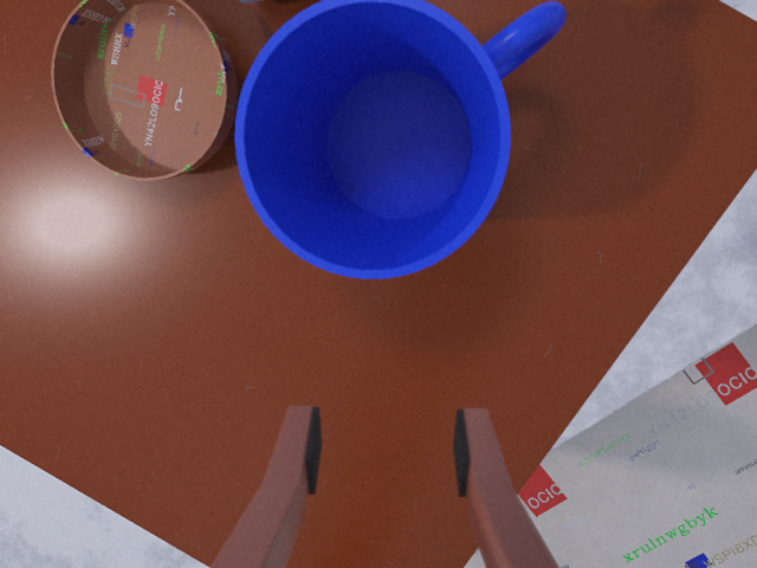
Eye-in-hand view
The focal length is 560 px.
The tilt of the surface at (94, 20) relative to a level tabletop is 80°.
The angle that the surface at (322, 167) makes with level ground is 85°.
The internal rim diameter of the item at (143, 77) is 0.088 m.
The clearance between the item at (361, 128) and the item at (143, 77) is 0.041 m.
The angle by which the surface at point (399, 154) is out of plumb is 90°.
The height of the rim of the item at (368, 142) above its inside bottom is 0.092 m.
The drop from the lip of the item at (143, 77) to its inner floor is 0.019 m.
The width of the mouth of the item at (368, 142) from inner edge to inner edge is 0.088 m.
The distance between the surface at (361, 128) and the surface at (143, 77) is 0.116 m.
